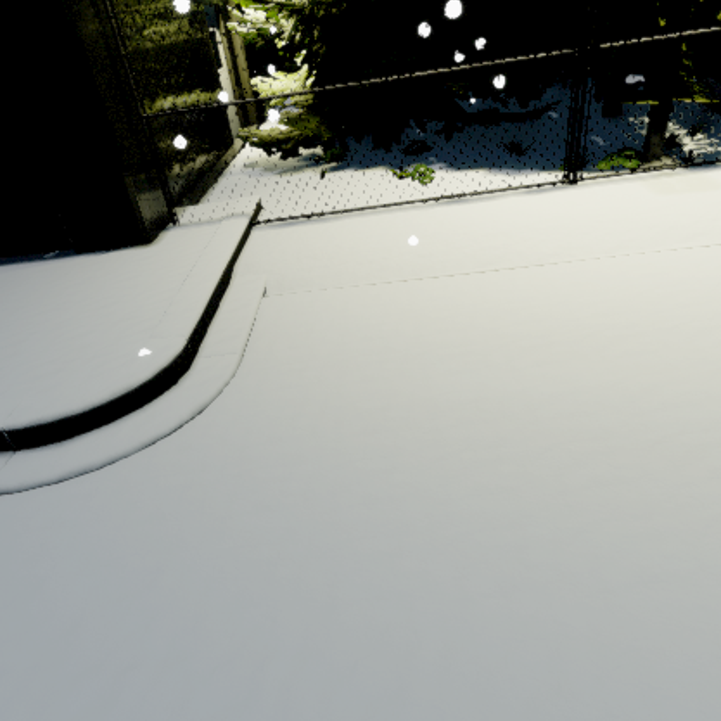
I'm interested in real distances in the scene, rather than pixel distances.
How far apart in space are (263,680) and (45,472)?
7.30 feet

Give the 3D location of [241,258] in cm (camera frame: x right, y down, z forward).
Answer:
(-139, -115, 654)

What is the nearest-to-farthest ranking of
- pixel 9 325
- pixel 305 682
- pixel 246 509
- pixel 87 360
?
pixel 305 682, pixel 246 509, pixel 87 360, pixel 9 325

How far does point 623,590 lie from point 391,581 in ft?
3.48

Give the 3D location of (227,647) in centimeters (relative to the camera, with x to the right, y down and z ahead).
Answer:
(-62, 133, 241)

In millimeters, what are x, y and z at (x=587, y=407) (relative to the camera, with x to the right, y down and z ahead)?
(1477, 321, 3658)

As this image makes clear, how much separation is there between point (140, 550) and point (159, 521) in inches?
8.6

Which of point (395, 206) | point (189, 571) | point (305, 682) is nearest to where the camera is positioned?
point (305, 682)

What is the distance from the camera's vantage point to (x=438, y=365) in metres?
4.29

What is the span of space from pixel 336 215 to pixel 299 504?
5.18m

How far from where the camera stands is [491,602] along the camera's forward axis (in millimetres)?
2481

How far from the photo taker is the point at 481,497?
120 inches

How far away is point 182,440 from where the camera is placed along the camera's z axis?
383 centimetres

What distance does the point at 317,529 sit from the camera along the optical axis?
297cm

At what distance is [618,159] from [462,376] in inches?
196

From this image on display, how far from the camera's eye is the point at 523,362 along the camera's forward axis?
4198mm

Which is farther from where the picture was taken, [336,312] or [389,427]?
[336,312]

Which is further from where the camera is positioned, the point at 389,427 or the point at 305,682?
the point at 389,427

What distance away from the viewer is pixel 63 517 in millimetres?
3268

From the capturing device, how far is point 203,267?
19.4ft

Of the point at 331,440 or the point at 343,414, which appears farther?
the point at 343,414

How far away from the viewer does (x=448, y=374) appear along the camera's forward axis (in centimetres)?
417

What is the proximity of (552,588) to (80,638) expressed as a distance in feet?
7.49
